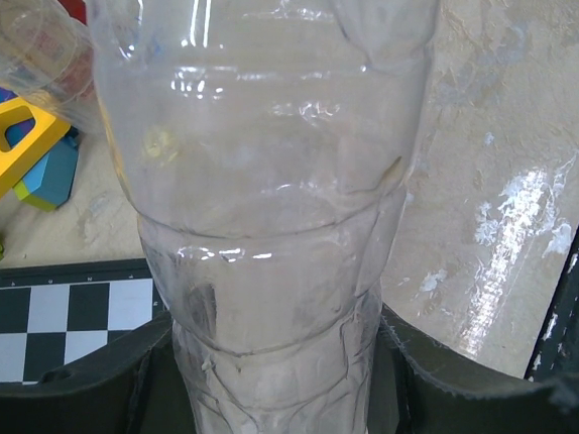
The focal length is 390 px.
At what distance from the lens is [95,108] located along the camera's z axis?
0.29 m

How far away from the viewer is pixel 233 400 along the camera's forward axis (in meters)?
0.08

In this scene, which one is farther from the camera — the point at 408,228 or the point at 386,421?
the point at 408,228

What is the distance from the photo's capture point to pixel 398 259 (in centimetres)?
26.8

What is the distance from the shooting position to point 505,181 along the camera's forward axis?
26.0 cm

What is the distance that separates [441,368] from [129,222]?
302 millimetres

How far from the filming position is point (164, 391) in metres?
0.09

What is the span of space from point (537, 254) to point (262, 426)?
0.23 m

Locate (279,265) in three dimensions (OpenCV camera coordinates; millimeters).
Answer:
(-2, 8, 66)

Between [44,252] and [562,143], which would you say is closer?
[562,143]

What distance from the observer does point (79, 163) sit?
13.85 inches

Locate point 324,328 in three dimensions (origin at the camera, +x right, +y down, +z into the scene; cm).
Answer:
(0.7, 2.2, 7.8)

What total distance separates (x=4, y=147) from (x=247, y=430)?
0.33 m

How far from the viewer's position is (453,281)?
0.839 ft

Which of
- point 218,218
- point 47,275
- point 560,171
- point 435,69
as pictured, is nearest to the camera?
point 218,218

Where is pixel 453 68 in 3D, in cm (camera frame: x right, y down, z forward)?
(12.1, -10.9, 28.6)

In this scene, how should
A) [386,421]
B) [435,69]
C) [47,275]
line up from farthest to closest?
[47,275], [435,69], [386,421]

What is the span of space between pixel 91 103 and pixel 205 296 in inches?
10.39

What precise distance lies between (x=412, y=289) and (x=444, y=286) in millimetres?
21

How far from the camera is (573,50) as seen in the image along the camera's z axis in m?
0.27

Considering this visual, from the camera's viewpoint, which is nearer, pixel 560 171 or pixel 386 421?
pixel 386 421

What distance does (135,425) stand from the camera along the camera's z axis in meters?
0.08
